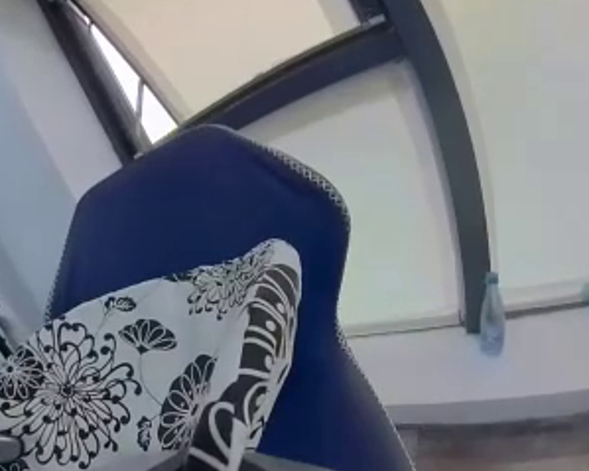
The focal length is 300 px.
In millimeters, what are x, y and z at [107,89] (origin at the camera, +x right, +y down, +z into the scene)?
(-582, -516, 838)

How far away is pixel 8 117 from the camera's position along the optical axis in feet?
2.00

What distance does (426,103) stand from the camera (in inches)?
27.47

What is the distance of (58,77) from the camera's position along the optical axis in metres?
0.72

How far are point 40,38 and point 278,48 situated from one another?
760mm

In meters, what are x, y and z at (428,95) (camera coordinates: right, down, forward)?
(0.304, -0.312, 0.660)

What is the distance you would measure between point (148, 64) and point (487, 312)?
121.6 centimetres

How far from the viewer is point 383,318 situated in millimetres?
957

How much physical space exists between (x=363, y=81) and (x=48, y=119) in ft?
2.80

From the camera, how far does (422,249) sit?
840 millimetres

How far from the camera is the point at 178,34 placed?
2.670ft

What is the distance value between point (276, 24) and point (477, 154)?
1.930ft

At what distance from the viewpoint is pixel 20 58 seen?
23.97 inches

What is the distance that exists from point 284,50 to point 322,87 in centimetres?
15.9

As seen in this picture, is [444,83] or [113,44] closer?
[444,83]

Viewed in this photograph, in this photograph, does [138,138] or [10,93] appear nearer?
[10,93]

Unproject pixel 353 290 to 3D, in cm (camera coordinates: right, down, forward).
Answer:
(19.0, 16.9, 95.2)

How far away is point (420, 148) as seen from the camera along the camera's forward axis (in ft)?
2.44

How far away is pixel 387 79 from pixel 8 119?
102.6 centimetres

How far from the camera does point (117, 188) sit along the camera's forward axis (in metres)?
0.37
